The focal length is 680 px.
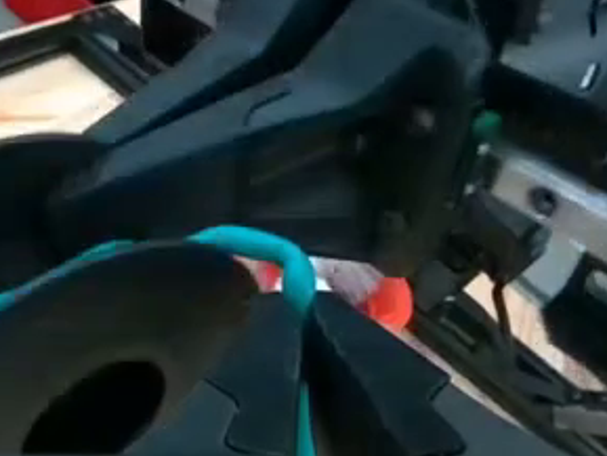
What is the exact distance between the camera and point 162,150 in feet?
0.384

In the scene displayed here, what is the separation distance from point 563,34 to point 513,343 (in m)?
0.485

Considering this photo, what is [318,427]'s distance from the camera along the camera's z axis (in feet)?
0.295

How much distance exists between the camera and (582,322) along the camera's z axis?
5.88 inches

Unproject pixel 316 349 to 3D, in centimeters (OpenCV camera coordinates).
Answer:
(0.1, 1.5, 8.7)

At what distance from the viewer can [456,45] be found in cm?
12.7

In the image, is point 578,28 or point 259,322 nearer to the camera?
point 259,322

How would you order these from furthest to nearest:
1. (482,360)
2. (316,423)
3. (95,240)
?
(482,360) > (95,240) > (316,423)

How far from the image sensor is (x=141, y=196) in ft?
0.381

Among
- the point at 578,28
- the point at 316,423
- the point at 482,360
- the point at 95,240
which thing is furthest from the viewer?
the point at 482,360

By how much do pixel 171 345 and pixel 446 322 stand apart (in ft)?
1.646

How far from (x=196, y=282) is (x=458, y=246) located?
462 millimetres

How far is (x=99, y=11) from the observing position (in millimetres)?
605

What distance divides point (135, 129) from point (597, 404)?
53.4 cm

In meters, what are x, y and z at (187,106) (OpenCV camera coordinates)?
(-0.022, -0.023, 0.128)

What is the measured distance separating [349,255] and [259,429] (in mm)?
95

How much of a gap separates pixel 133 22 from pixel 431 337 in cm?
39.3

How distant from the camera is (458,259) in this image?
1.814 feet

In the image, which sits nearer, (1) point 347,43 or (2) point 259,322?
(2) point 259,322

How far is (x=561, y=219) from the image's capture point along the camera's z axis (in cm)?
14.1

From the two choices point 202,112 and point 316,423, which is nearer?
point 316,423

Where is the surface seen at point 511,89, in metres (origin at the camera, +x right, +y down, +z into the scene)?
(0.042, -0.028, 0.144)

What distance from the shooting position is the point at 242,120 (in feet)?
0.404
